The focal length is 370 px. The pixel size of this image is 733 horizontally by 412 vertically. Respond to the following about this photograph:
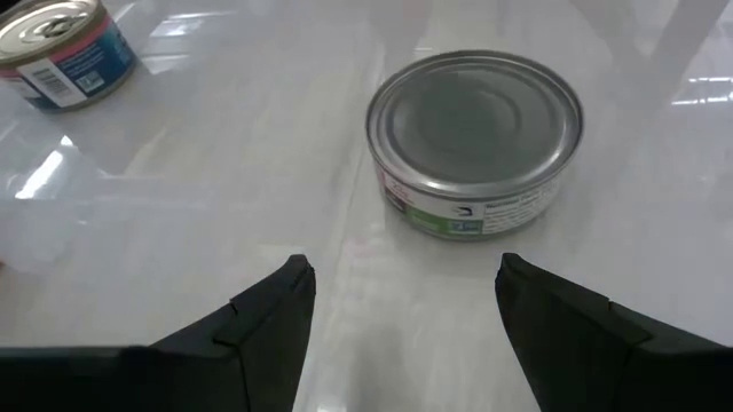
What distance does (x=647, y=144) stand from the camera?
0.557 feet

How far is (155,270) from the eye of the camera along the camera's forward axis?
17.3cm

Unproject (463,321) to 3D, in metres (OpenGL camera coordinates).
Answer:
(0.035, -0.042, -0.138)

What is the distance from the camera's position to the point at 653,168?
16.2cm

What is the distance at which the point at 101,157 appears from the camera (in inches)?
9.00

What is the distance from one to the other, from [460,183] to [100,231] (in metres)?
0.186

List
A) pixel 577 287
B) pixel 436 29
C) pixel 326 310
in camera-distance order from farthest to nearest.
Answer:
pixel 436 29, pixel 326 310, pixel 577 287

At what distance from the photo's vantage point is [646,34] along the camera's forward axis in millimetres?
213

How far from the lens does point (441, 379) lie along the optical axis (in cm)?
12.8

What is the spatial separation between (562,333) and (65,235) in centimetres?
23.5

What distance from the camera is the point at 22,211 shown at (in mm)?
211

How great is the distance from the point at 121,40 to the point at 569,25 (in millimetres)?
308

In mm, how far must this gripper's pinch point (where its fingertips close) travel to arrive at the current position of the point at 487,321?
48

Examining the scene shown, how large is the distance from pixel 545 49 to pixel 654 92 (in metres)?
0.063

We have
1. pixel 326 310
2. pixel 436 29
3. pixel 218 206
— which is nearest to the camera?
pixel 326 310

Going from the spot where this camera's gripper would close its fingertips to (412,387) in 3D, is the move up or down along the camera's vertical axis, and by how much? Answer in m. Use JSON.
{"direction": "down", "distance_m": 0.043}

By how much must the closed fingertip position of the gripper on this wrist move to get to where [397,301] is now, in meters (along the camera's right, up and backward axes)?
(0.001, -0.017, -0.037)

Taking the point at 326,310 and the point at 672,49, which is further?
the point at 672,49

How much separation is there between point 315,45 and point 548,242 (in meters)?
0.205

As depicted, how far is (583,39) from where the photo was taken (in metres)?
0.220

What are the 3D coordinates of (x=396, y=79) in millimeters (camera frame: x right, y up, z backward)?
(12, 59, -169)

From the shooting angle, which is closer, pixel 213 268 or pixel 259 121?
pixel 213 268

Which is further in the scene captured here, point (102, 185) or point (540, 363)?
point (102, 185)

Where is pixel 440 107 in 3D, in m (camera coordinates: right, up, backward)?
(0.030, 0.043, -0.156)

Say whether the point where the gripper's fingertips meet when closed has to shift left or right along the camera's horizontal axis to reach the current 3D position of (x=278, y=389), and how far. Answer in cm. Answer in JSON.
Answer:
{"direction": "left", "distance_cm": 2.9}

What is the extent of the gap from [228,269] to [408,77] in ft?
0.393

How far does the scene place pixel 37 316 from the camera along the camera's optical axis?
169 millimetres
